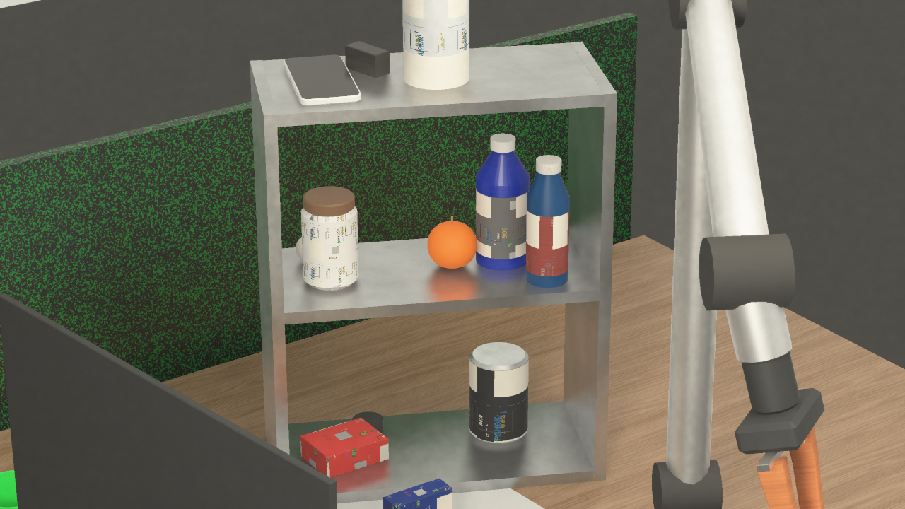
Give the 3D distance separating the block near (367,59) and the bottle near (501,207). [cm] Answer in JSON. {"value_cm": 24}
Give the 3D distance separating the jar near (329,238) and the point at (480,408). [cm] Answer in JSON. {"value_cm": 33}
Give the 3D distance separating the can near (498,392) and the point at (250,182). [cm] Answer in JSON. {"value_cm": 50}
Give the 3D distance separating the point at (755,487) and the point at (433,30). [cm] Answer in JSON. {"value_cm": 70}
